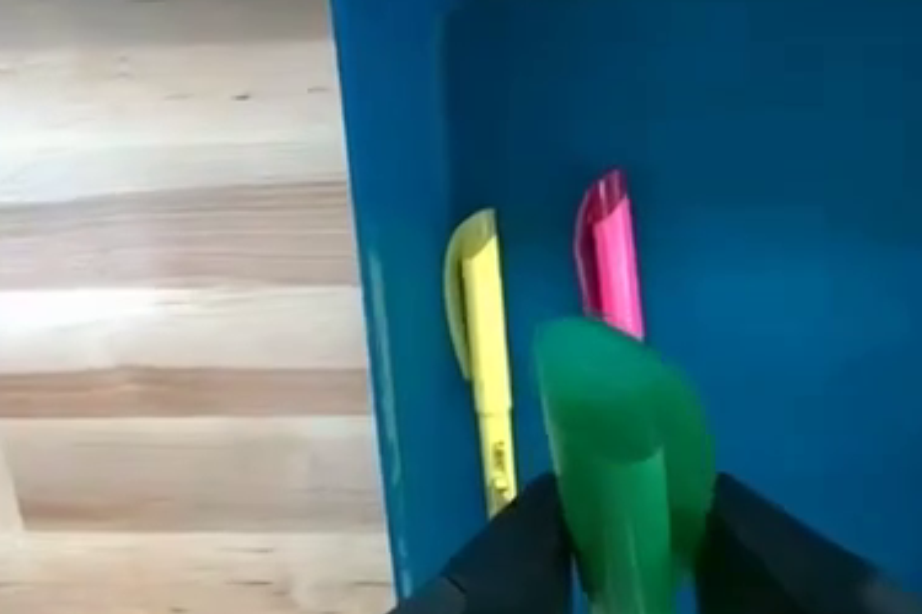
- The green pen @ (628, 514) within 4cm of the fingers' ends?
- yes
